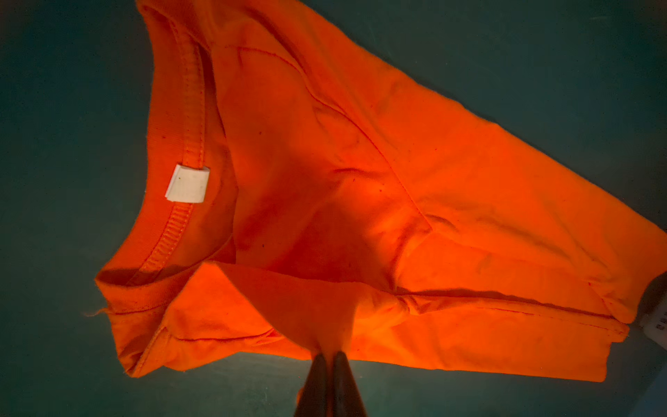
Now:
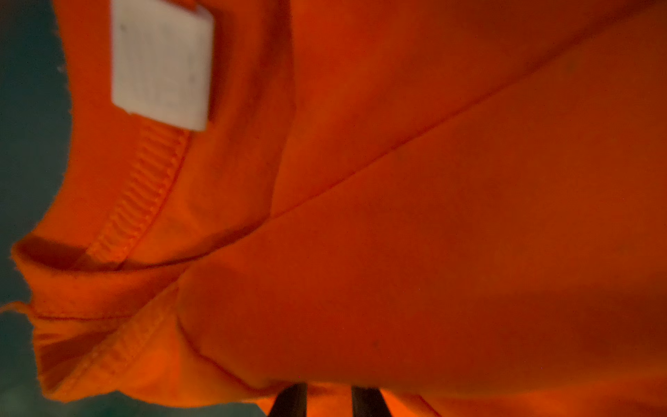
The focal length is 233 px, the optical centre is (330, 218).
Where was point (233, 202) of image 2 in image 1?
[225, 188]
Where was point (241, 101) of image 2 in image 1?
[227, 144]
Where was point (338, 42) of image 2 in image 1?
[263, 120]
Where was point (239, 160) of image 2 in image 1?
[226, 168]
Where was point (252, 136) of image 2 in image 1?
[232, 157]
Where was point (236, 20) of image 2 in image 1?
[224, 116]
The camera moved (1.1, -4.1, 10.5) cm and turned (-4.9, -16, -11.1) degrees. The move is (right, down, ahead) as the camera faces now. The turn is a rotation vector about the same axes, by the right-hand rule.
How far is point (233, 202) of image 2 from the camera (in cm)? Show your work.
Same point in image 1: (225, 188)
Lens distortion: small
With the camera's turn undone = (225, 188) rotated by (4.9, 16, 11.1) degrees = (304, 158)
Disparity in x = 304 - 233 = 71 px
Pixels from centre = 304 - 330 = -26 px
Depth = (focal length * move right - pixels from centre * move ahead) / disparity = (233 * 1.1 - (-26) * 10.5) / 71 = (256.3 - (-273)) / 71 = 529.3 / 71 = 7.5 cm
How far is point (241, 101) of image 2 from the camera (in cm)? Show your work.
Same point in image 1: (227, 144)
Lens distortion: small, but non-square pixels can throw off triangulation
Estimated depth ≈ 6.6 cm
